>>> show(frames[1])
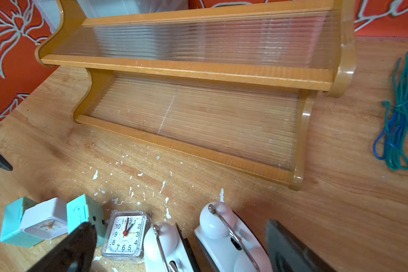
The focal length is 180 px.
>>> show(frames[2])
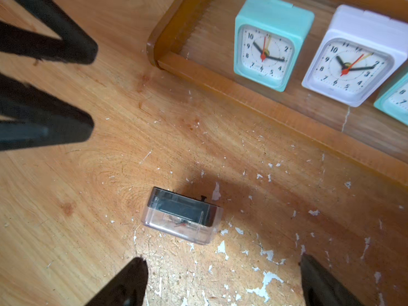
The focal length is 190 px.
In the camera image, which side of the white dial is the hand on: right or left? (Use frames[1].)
Right.

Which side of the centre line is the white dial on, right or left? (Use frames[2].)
Right.

